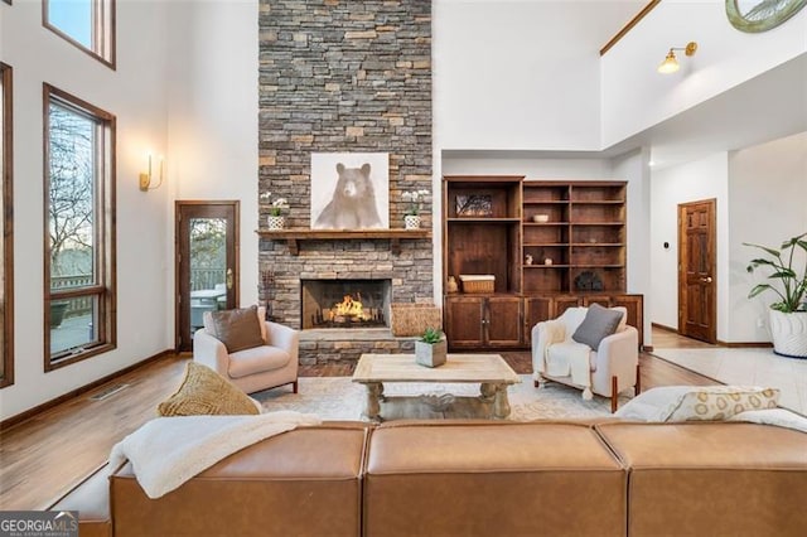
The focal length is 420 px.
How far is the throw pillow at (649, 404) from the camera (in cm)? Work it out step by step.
Opposite edges: (614, 415), (694, 387)
True size ≈ 34.7 cm
Size in the image = √((694 - 614)² + (415 - 387)²) = 85 px
Distance from the camera = focal length · true size / size in the image = 420 · 34.7 / 85 = 171.5 cm
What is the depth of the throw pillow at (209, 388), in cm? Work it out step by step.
Opposite edges: (157, 410), (262, 408)
True size ≈ 38.5 cm
Size in the image = √((262 - 157)² + (410 - 408)²) = 105 px
Distance from the camera = focal length · true size / size in the image = 420 · 38.5 / 105 = 154.0 cm
